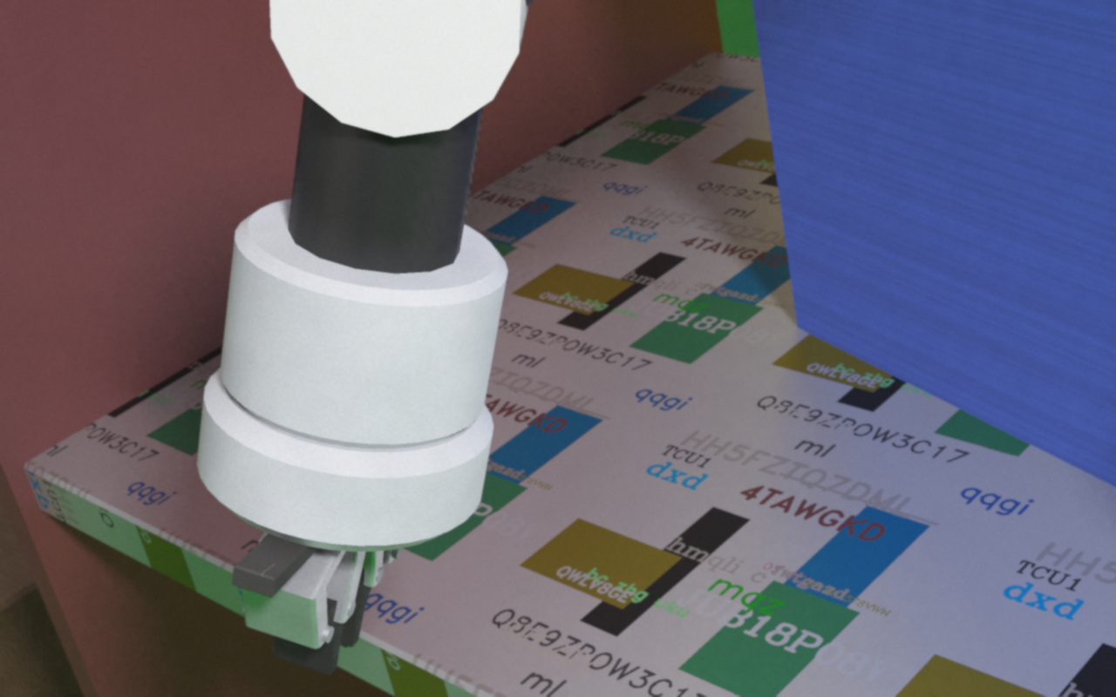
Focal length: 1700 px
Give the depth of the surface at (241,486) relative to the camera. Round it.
44 cm.

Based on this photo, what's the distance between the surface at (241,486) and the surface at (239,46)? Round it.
52 cm.

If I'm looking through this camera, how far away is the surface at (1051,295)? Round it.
67 cm.

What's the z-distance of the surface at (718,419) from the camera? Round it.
78 cm.

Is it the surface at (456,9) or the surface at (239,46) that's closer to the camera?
The surface at (456,9).

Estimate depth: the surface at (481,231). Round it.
101 cm.

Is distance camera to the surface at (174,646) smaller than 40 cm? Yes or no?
No.

